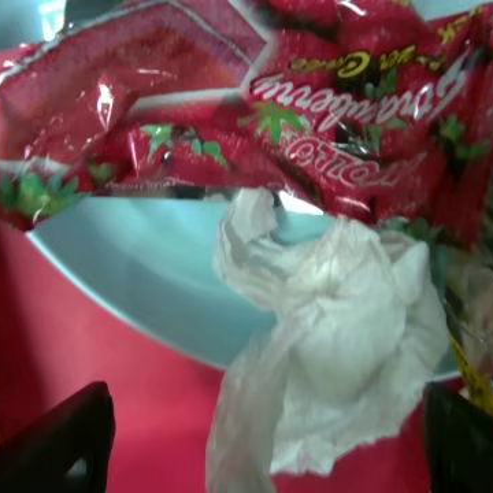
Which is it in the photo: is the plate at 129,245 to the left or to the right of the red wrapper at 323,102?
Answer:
Left.
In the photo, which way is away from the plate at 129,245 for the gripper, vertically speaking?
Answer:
Down.
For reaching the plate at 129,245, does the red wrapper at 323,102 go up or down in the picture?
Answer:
Down.
